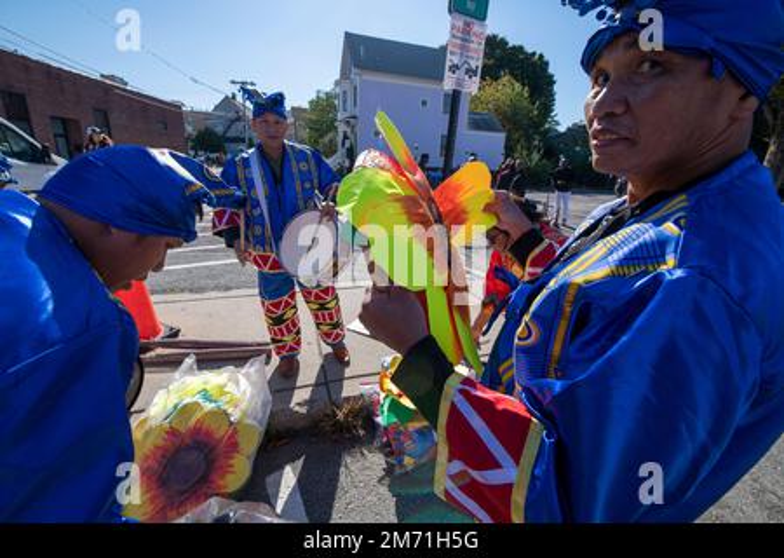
- Distance between the sunflower decoration at (412, 231) and the drummer at (269, 218) please
Measure in mm. Roughly is fine.
- 1922 mm
- What distance separates the drum at (314, 248) from the camera? Measure in mm. Roughly is fine.
- 2877 mm
- Looking at this photo, is the sunflower decoration at (412, 231) or the drummer at (269, 218) farther from where the picture was taken?
- The drummer
- Along the viewing direction, how far away is the surface at (101, 178)? Measure in mm. Roughly is fine.
- 1351 mm
- distance camera the surface at (689, 32)
Measure in mm. Roughly is fine.
- 1044 mm
- What is the depth value of the surface at (720, 286)? Measure in mm. Roughly is fine.
- 934 mm
- Roughly how far is the surface at (654, 314) from the drum at (314, 248) in the actual scene? Measure in mm. Roughly is fine.
- 2191 mm
- Distance of the surface at (101, 178) relative to the surface at (689, 32)? Measure in mm. Roughly is fine.
- 1515 mm
